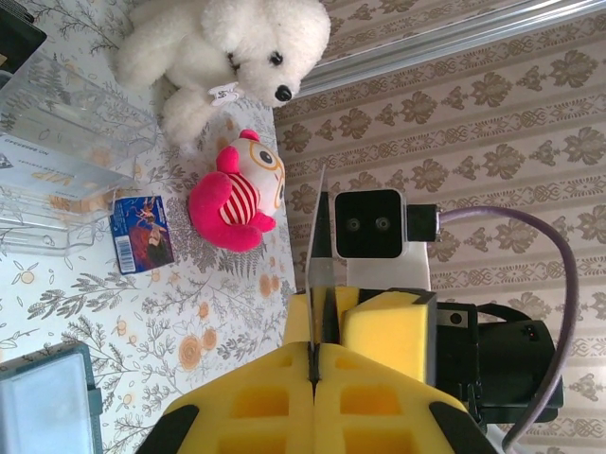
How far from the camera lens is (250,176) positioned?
1.660 ft

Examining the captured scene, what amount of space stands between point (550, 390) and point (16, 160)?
0.35m

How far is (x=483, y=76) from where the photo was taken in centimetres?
70.6

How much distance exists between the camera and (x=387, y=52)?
2.445 feet

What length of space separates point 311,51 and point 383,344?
341 mm

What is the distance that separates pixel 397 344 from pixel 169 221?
14.41 inches

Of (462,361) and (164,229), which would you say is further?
(164,229)

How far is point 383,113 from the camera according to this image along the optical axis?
77.5 centimetres

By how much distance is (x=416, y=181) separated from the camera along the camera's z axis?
74.8 cm

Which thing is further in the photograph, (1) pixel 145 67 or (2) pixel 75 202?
(1) pixel 145 67

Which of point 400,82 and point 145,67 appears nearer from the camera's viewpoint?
point 145,67

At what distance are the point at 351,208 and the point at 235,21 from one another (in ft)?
0.81

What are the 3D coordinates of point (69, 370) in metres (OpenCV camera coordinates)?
(-0.186, 0.112, 0.286)

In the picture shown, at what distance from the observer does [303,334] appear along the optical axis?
144 millimetres

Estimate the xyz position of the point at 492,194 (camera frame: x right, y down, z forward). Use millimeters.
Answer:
(354, -63, 697)

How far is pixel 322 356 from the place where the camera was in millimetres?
82

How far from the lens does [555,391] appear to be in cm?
22.3
